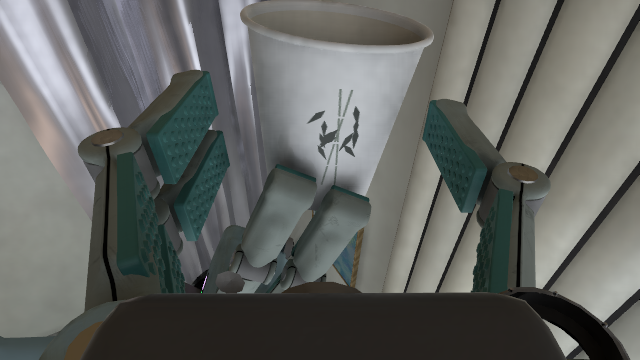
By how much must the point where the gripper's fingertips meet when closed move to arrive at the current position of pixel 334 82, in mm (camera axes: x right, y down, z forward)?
(4, -15, -20)

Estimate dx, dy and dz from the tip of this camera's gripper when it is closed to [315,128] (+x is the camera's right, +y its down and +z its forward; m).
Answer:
(-0.003, -0.002, -0.007)

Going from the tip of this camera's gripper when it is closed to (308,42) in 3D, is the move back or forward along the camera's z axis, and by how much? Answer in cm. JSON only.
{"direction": "back", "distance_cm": 3.0}

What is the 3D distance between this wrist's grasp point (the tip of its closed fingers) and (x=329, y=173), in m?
0.02

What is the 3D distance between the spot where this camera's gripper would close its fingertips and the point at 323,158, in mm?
9

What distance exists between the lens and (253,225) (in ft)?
0.47

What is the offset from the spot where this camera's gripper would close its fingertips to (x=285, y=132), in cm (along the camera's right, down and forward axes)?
(-1.5, -0.1, 0.0)

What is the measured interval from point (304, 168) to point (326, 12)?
0.07m

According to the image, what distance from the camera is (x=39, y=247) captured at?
1463mm

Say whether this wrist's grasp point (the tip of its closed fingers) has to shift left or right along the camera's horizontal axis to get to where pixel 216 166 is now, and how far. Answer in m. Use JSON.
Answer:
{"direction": "left", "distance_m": 0.044}

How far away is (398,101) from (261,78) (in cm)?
5.3

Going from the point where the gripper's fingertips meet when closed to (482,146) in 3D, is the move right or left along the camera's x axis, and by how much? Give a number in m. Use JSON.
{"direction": "right", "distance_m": 0.050}

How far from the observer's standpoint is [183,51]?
112.7 centimetres

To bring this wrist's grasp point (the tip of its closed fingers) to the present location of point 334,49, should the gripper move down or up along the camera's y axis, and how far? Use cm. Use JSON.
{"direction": "up", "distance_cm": 2.2}

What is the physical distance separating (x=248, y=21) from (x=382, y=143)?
7.0 cm

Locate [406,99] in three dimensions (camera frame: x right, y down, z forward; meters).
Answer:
(0.195, -0.182, 0.752)

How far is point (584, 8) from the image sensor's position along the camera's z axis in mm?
372

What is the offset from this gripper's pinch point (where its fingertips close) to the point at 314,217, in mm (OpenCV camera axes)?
(-4, 34, 18)

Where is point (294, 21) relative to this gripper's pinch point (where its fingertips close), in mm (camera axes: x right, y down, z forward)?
(-13, -53, 17)

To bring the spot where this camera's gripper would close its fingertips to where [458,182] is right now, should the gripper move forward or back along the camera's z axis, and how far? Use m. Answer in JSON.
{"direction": "back", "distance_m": 0.023}
